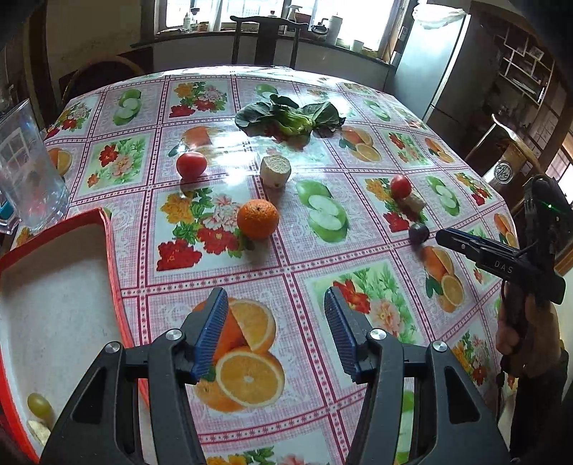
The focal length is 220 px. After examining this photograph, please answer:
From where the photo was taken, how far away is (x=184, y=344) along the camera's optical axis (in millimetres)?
72

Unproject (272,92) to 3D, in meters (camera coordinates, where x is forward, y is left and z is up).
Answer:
(0.348, 0.006, 0.263)

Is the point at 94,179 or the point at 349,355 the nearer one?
the point at 349,355

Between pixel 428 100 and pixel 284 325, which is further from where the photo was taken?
pixel 428 100

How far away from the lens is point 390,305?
0.181 metres

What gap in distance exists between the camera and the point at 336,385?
13.6cm

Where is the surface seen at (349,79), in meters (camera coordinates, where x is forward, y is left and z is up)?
(1.297, -0.558, 1.171)

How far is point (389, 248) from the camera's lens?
222 millimetres

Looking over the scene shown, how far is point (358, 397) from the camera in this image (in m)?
0.131

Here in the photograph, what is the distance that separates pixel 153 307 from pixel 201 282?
46 mm

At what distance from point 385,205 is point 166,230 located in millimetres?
258

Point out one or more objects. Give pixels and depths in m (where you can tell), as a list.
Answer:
- chair (264, 39)
- clear glass mug (27, 175)
- plum (419, 233): 0.219 m
- red tomato (192, 164): 0.216 m
- red tray (109, 250): 0.137 m
- pale cut chunk (275, 171): 0.216 m

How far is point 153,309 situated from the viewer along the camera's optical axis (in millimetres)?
149

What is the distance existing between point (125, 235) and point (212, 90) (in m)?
0.288

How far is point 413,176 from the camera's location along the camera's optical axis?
31.7cm

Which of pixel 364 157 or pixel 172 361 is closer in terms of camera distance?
pixel 172 361

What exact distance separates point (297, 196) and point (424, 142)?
39.5cm

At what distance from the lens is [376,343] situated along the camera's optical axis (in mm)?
67
